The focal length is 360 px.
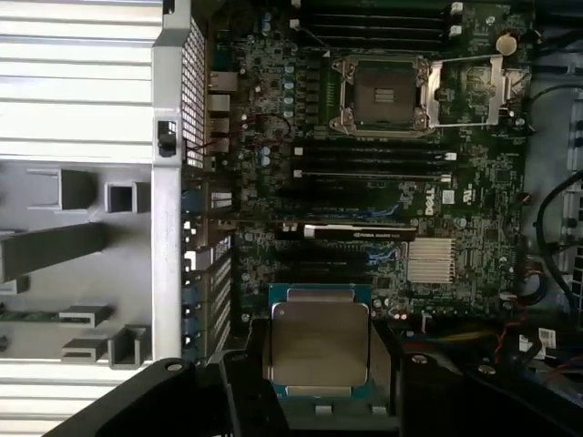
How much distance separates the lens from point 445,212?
0.36 metres

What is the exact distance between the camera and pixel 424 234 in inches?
14.13

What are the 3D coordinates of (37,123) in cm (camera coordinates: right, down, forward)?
(-26.2, -10.3, 36.7)

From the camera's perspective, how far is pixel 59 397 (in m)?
0.39

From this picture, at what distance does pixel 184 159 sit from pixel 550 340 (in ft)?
1.15

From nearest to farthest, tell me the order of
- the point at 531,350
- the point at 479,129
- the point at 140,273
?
1. the point at 531,350
2. the point at 479,129
3. the point at 140,273

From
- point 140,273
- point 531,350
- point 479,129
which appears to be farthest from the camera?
point 140,273

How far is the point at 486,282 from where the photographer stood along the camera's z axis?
0.36 meters

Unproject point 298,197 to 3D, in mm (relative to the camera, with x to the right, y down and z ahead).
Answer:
(6, -25, 353)

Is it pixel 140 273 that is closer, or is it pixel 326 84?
pixel 326 84

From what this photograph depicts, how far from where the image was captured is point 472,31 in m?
0.34

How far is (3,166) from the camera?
1.195ft

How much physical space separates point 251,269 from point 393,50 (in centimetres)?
25.2

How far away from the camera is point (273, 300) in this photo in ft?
0.52

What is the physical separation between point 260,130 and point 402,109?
0.14m

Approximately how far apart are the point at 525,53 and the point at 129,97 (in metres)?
0.40

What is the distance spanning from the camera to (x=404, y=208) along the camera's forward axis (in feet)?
1.17

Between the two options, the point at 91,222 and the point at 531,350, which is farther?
the point at 91,222

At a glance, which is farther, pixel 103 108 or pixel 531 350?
pixel 103 108

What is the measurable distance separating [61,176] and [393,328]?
0.35m

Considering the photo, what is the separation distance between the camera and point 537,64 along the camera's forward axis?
36.3 cm

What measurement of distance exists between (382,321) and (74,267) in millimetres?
343

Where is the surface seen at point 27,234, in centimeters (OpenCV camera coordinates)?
(-19.4, 0.8, 26.2)
